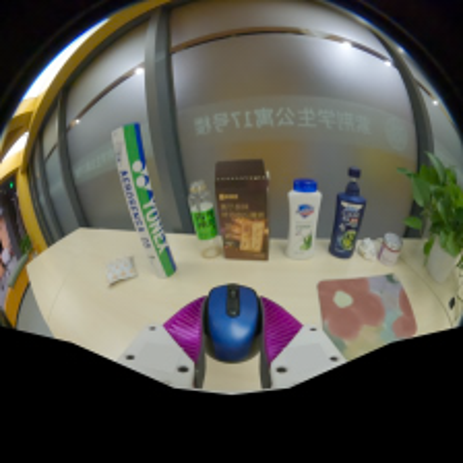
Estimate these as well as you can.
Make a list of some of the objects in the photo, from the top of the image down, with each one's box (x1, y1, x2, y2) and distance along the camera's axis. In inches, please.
- shuttlecock tube: [112, 124, 176, 277], 12.0 in
- brown box: [215, 159, 269, 260], 15.0 in
- dark blue bottle: [329, 167, 366, 258], 13.8 in
- white bottle: [285, 178, 322, 260], 14.7 in
- clear plastic bottle: [188, 180, 221, 258], 16.9 in
- crumpled white tissue: [358, 238, 376, 260], 15.8 in
- small white packet: [105, 256, 136, 285], 18.0 in

